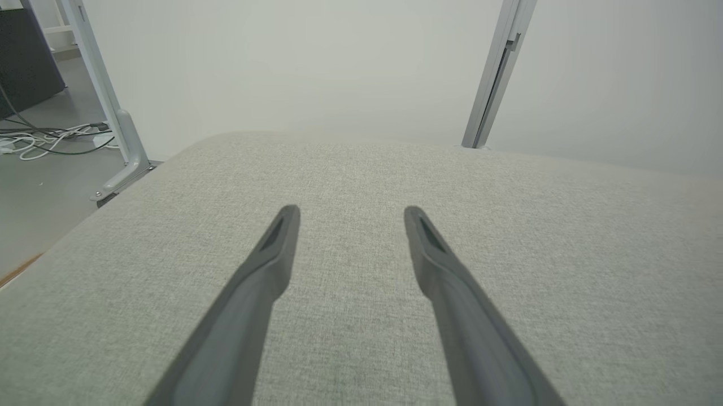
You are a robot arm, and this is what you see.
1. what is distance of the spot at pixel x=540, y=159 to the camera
approx. 39.9 cm
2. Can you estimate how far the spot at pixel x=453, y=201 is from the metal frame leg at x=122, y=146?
approx. 112.4 cm
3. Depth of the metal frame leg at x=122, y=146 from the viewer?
approx. 92.8 cm
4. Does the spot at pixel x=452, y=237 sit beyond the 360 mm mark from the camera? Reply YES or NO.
NO
